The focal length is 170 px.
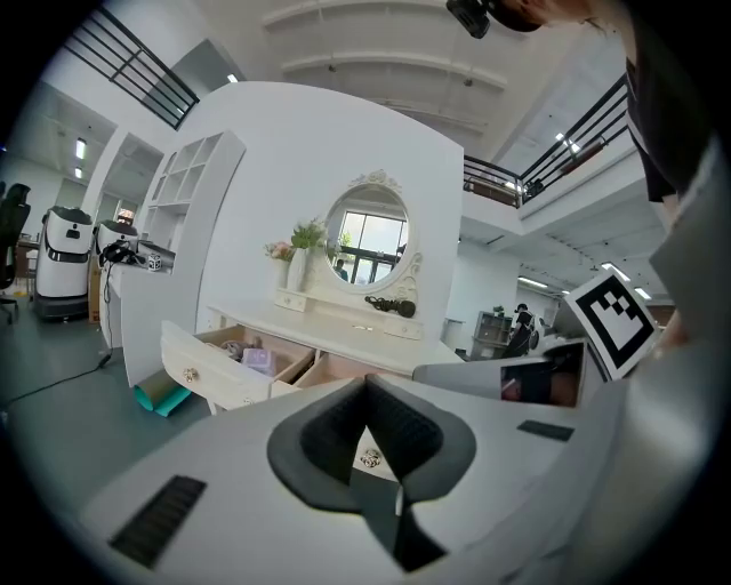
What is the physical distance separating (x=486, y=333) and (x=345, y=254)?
3961 mm

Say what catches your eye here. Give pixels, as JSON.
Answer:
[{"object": "drawer knob", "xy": [370, 461]}]

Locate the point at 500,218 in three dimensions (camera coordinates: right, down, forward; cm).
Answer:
(226.6, -114.9, 227.7)

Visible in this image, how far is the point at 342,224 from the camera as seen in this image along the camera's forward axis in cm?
92.8

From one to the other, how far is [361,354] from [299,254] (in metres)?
0.576

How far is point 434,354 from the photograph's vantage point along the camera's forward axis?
1.782 ft

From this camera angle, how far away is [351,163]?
0.909 metres

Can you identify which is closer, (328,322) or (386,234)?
(328,322)

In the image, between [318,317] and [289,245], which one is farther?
[289,245]

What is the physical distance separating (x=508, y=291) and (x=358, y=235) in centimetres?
425.9

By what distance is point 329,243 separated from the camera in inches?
36.53

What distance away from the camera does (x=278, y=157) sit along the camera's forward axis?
0.986 meters

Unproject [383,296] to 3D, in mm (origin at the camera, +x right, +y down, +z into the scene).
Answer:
(98, 41, 850)

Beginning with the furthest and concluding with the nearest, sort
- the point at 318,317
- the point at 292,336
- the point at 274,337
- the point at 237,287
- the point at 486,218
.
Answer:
the point at 486,218, the point at 237,287, the point at 318,317, the point at 274,337, the point at 292,336

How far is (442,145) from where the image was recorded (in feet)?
2.909

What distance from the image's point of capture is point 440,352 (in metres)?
0.582

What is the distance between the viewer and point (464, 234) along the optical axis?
318.9 cm

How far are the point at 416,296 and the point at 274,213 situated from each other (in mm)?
978
